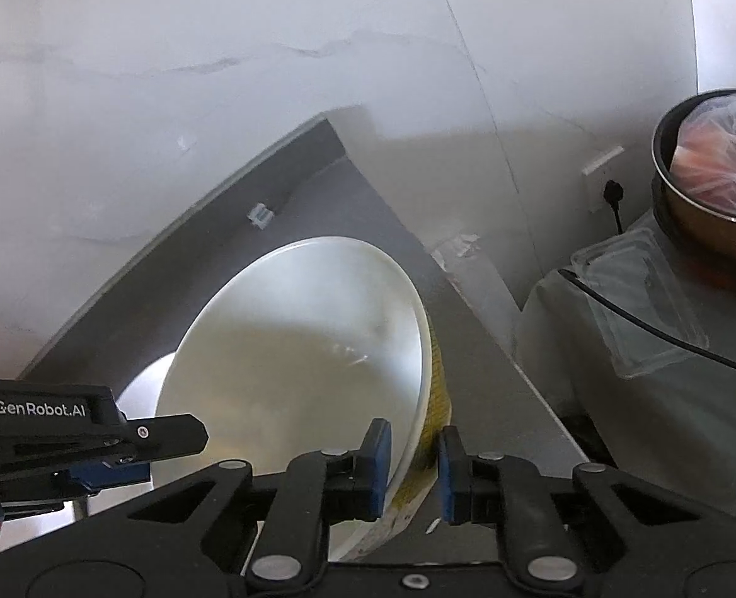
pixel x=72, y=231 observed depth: 40 centimeters
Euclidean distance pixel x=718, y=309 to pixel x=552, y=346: 22 centimeters
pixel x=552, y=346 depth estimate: 57 centimeters
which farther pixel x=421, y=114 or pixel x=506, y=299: pixel x=506, y=299
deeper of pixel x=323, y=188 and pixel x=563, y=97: pixel x=563, y=97
